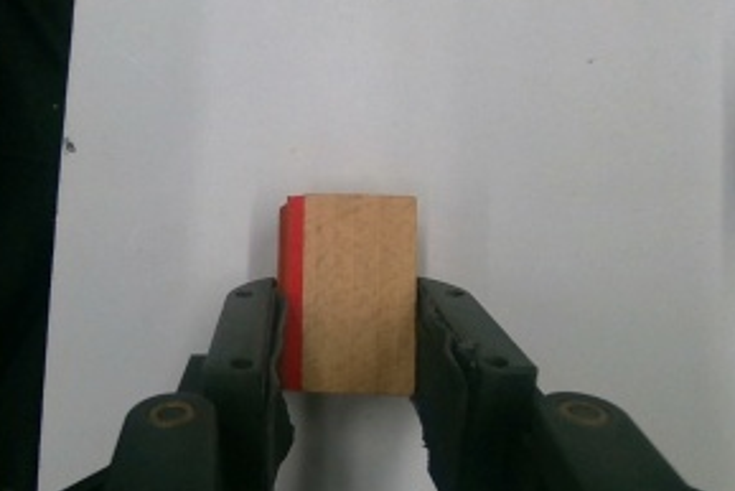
Query: From end to end, how long is the small wooden block?
1. 1.2 inches
2. 0.8 inches
3. 1.8 inches
Result: 1.
